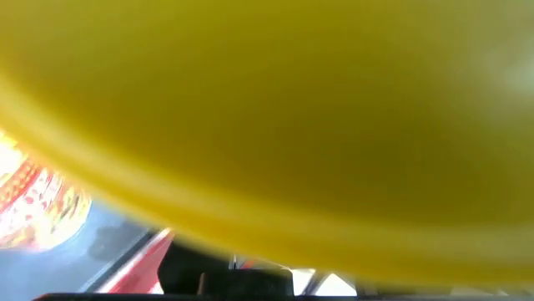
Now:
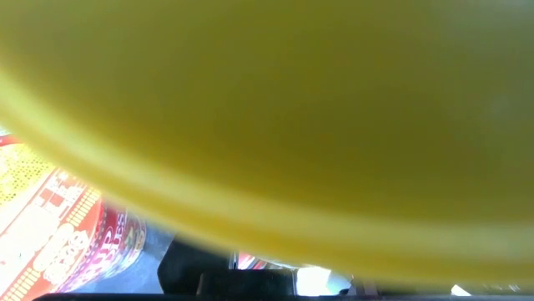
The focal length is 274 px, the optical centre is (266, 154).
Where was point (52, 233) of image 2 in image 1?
out of view
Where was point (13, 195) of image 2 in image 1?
out of view
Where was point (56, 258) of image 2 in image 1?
out of view
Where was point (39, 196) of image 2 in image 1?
out of view
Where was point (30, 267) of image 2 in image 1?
out of view
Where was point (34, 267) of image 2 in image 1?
out of view
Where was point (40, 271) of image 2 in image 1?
out of view
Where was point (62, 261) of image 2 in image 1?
out of view
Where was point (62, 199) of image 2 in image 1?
out of view
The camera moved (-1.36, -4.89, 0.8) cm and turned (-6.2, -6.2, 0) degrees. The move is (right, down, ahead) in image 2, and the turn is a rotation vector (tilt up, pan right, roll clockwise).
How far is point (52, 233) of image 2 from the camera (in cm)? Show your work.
Match in image 1: out of view, so can't triangulate
Depth ≈ 13.2 cm
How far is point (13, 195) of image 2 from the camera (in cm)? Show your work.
Match in image 1: out of view, so can't triangulate
Depth ≈ 13.9 cm
